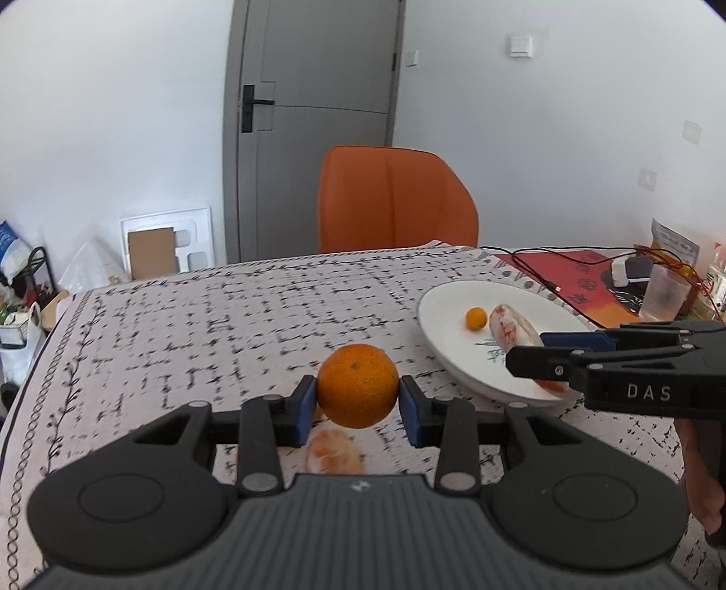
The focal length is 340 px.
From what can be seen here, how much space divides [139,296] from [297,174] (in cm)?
136.7

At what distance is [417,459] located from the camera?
21.9 cm

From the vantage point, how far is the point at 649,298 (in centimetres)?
43.7

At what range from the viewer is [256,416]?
8.6cm

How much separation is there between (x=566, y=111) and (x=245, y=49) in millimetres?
1349

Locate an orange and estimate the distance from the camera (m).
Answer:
(358, 386), 0.134 m

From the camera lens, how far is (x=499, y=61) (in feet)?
3.069

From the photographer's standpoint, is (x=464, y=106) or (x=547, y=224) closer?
(x=547, y=224)

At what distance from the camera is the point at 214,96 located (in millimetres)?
1230

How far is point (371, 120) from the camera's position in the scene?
1596 millimetres

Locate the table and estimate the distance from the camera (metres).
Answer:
[204,317], 0.343 metres

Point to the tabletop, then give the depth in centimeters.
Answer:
(181,317), 33.8 centimeters

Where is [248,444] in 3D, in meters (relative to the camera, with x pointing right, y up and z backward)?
(-0.026, -0.033, -0.072)

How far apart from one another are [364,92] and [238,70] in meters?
0.651

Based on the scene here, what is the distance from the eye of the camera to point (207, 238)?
1516mm

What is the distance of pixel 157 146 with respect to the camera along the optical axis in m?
1.225

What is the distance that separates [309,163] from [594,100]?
1.311m

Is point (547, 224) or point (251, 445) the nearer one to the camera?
point (251, 445)

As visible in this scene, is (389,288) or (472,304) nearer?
(472,304)

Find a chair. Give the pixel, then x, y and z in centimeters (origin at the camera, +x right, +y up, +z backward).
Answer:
(394, 204), at (8.9, 25.6, -84.9)

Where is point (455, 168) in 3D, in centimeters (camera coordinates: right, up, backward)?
(40.0, 56.6, -130.5)
